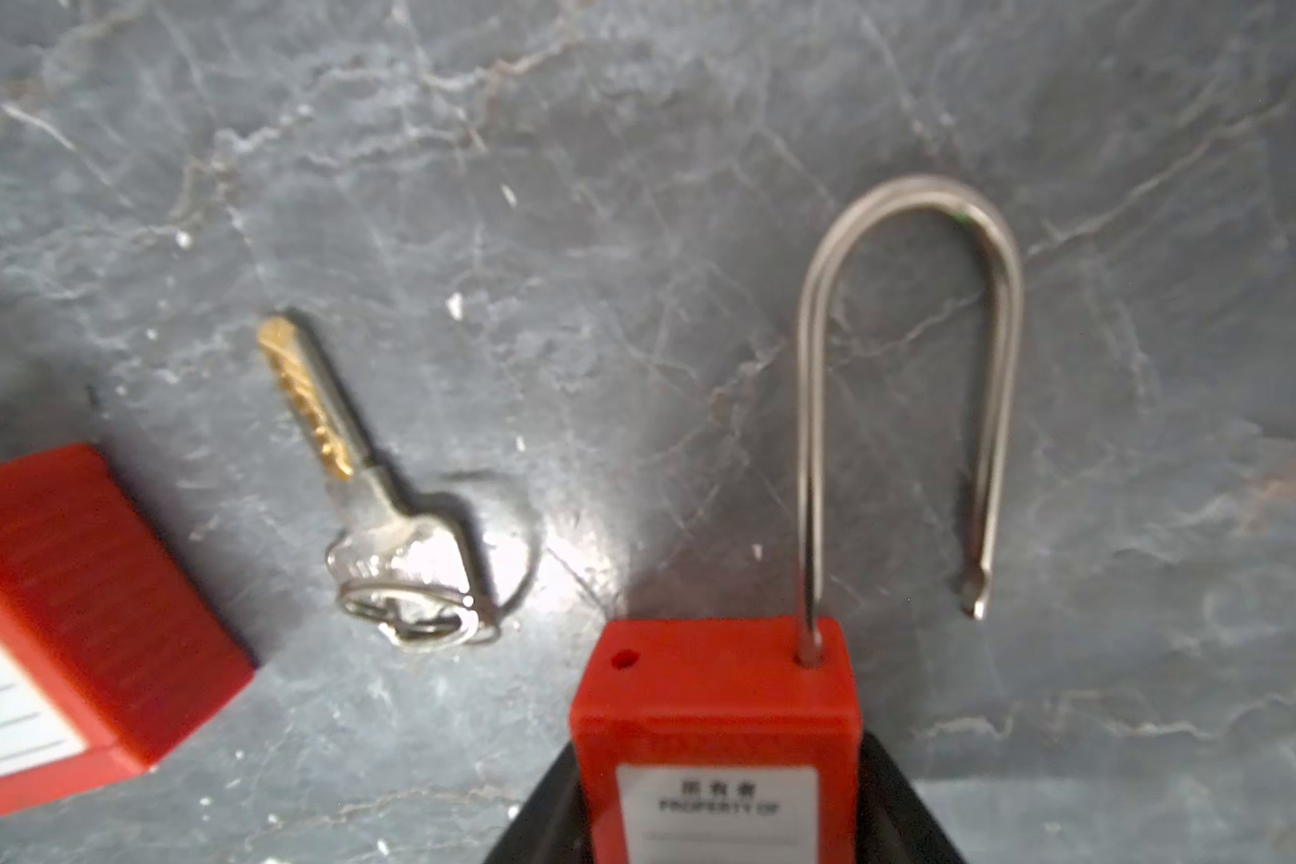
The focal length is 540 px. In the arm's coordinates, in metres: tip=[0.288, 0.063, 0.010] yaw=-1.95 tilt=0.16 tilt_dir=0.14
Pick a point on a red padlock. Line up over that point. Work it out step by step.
Red padlock: pixel (718, 730)
Spot straight below the gripper: (717, 754)
Gap right in the image ~ 0.001 m
Gap up in the image ~ 0.022 m
Image right, in the arm's axes = (cos(yaw), sin(yaw)) = (cos(-1.95), sin(-1.95)) = (-0.370, -0.929)
Image up, in the arm's axes = (-sin(yaw), cos(yaw)) = (0.929, -0.370)
Move = gap right * image right + gap up * image up = 0.001 * (-0.370, -0.929) + 0.022 * (0.929, -0.370) = (0.020, -0.009) m
New position = tip + move = (0.288, 0.063) + (0.020, -0.009) = (0.308, 0.054) m
Length of the move = sqrt(0.020**2 + (-0.009)**2) = 0.022 m
Already lined up (within 0.02 m)? 0.022 >= 0.02, so no
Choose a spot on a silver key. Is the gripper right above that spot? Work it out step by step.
Silver key: pixel (399, 556)
Spot straight below the gripper: (717, 754)
Gap right in the image ~ -0.051 m
Gap up in the image ~ 0.034 m
Image right, in the arm's axes = (cos(yaw), sin(yaw)) = (cos(-1.95), sin(-1.95)) = (-0.370, -0.929)
Image up, in the arm's axes = (-sin(yaw), cos(yaw)) = (0.929, -0.370)
Move = gap right * image right + gap up * image up = -0.051 * (-0.370, -0.929) + 0.034 * (0.929, -0.370) = (0.050, 0.035) m
New position = tip + move = (0.288, 0.063) + (0.050, 0.035) = (0.338, 0.098) m
Length of the move = sqrt(0.050**2 + 0.035**2) = 0.061 m
Lined up (within 0.02 m)? 0.061 >= 0.02, so no
